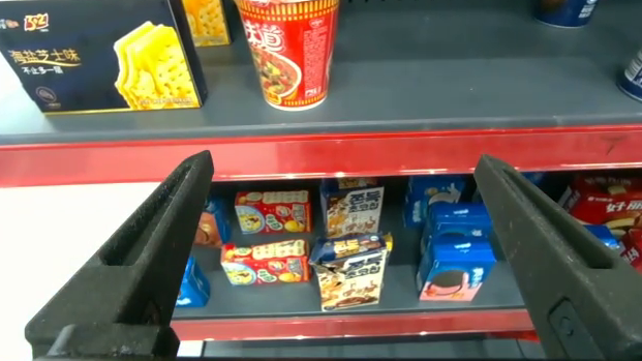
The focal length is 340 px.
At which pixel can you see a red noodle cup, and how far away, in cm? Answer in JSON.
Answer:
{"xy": [291, 44], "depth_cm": 27.3}

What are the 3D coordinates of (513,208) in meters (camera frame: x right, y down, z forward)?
(0.060, 0.009, 0.105)

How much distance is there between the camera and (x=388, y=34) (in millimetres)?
438

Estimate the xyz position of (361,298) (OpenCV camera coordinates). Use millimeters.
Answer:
(70, 204, 583)

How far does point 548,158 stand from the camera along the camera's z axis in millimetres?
318

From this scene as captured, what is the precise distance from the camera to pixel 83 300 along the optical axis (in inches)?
2.72

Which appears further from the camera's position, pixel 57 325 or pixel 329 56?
pixel 329 56

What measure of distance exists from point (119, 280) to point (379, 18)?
0.491 m

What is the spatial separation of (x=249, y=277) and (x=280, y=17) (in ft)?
1.570

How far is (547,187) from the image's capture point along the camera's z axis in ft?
2.375

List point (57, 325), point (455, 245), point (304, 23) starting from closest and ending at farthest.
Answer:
point (57, 325) < point (304, 23) < point (455, 245)

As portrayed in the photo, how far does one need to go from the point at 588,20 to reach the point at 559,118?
25.2 centimetres

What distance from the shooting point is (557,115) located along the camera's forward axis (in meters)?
0.311

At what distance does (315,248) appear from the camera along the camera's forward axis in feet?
1.674

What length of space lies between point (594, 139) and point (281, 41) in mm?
295

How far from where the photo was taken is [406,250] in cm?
68.5

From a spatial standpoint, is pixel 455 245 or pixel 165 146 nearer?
pixel 165 146

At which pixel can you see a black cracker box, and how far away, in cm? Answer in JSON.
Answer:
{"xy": [105, 50], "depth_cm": 28.7}

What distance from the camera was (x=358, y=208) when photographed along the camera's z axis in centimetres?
61.5
